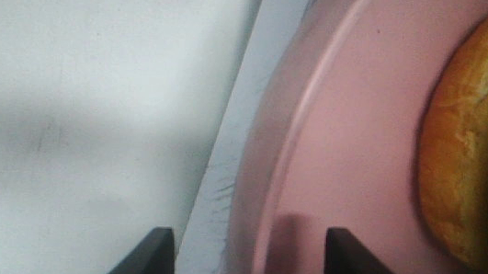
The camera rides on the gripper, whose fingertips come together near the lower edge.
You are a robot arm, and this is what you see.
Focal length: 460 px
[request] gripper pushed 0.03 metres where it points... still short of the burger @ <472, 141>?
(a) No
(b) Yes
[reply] b
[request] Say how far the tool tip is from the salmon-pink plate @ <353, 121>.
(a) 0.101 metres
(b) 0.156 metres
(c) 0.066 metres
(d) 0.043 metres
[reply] c
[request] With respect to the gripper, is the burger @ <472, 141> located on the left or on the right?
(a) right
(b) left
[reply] a
